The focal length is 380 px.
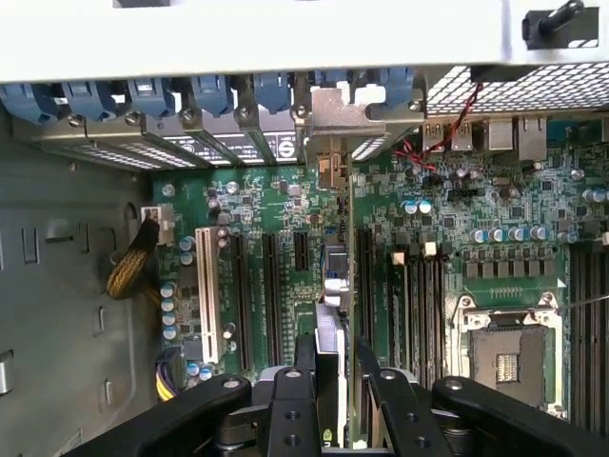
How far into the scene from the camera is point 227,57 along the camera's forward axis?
92 millimetres

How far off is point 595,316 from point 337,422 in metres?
0.22

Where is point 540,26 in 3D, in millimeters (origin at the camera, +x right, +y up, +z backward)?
(60, 52, -93)

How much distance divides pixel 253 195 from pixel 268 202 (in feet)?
0.04

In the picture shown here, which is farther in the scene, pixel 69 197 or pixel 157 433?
pixel 69 197

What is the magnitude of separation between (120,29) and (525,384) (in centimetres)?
29.5

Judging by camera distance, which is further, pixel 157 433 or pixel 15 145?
pixel 15 145

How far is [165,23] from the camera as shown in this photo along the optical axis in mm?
91

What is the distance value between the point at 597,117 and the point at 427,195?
0.354ft

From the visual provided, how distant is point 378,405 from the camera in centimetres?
9.4

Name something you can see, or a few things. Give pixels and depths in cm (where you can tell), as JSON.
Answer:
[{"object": "green motherboard", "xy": [456, 218], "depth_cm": 24.6}, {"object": "gpu", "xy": [332, 286]}]

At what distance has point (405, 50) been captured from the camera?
9.2 cm

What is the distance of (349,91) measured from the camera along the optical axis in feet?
0.43

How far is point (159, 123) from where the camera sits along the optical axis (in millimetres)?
138

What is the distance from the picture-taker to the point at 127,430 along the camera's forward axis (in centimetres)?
7.9

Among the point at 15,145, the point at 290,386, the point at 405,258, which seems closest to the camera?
the point at 290,386

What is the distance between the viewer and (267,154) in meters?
0.21

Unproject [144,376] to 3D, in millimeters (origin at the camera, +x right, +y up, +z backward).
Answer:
(-99, -89, -231)
